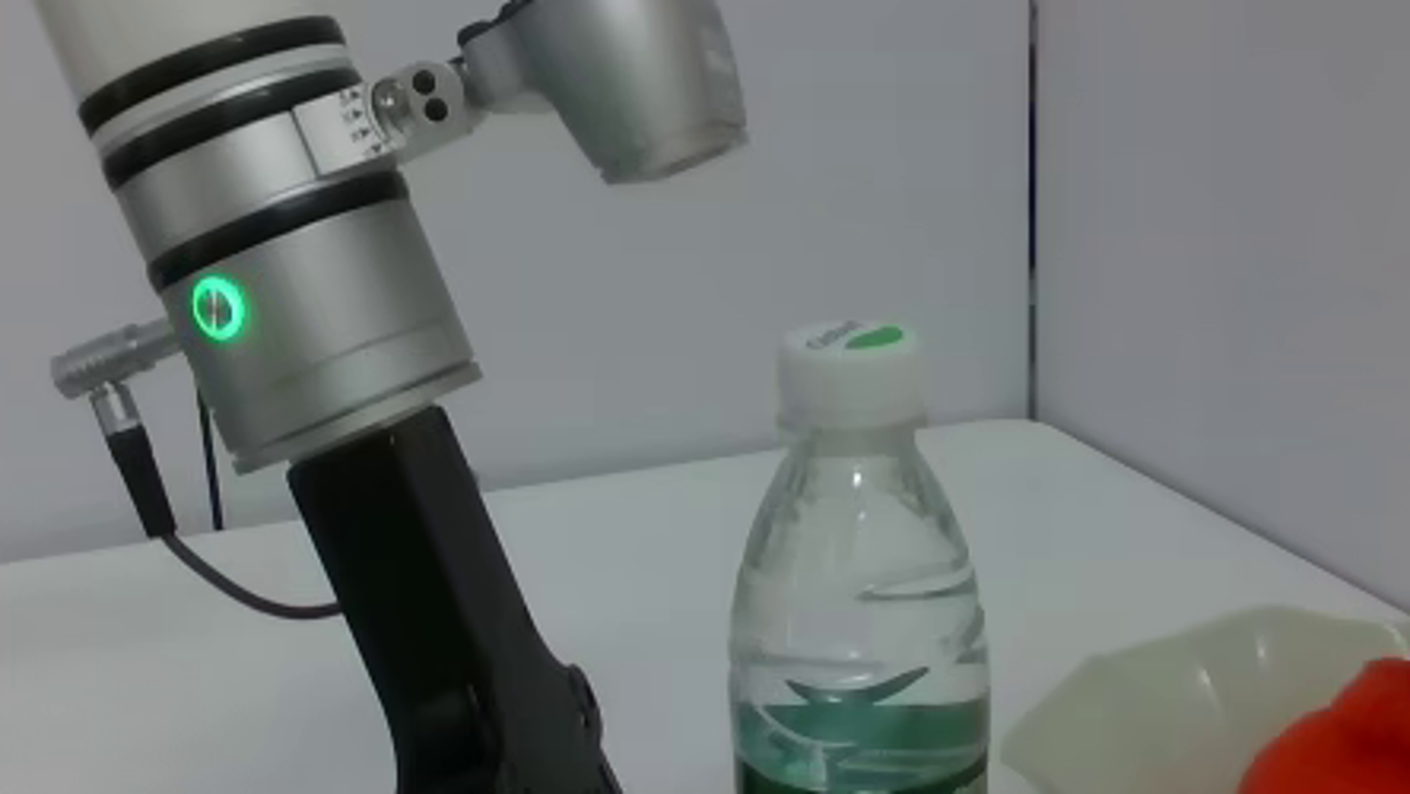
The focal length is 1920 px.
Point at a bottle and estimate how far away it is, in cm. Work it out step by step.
Location: (855, 598)
Edge pixels: (735, 714), (986, 714)
Size in pixels = 986 - 735 = 251 px
Actual size ≈ 5.6 cm
Depth = focal length * actual size / size in pixels = 1920 * 5.6 / 251 = 42.8 cm
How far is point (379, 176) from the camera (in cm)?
37.8
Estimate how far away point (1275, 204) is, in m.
0.754
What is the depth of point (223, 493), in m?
0.867
